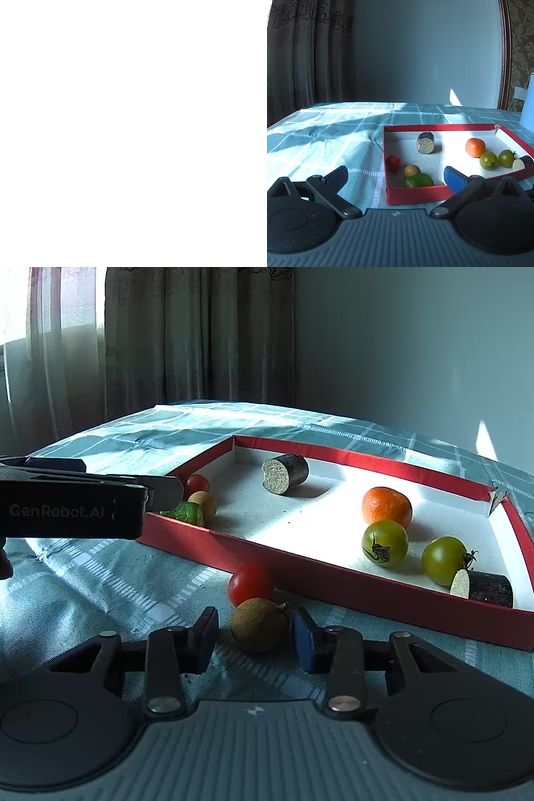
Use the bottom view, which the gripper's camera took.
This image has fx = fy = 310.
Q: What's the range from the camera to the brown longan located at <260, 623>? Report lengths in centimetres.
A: roughly 12.9 centimetres
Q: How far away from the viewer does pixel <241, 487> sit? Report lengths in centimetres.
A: roughly 30.5 centimetres
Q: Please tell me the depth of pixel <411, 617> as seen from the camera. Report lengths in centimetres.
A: roughly 16.1 centimetres
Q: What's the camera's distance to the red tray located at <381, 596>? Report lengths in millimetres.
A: roughly 160 millimetres
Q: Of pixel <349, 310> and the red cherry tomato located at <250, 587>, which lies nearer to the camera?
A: the red cherry tomato located at <250, 587>
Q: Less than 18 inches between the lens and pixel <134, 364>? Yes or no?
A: no
